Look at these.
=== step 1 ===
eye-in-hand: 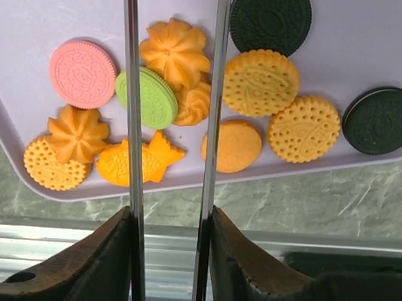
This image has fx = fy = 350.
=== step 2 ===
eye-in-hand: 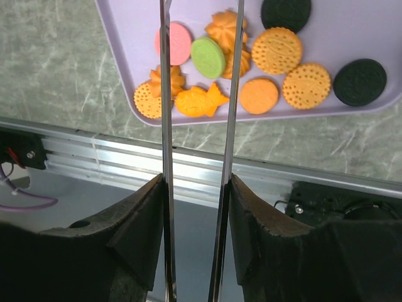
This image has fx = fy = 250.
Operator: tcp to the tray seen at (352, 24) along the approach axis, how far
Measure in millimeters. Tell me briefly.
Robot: The approach-axis offset between the TCP and the tray seen at (352, 24) is 157 mm.
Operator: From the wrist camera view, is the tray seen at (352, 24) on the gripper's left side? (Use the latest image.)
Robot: No
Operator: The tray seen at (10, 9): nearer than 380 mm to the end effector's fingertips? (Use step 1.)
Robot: Yes
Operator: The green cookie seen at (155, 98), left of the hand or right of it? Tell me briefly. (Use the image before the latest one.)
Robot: To grasp the green cookie seen at (155, 98), the jaws have to slide left.
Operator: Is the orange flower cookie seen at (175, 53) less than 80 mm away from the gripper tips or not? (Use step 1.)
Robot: No
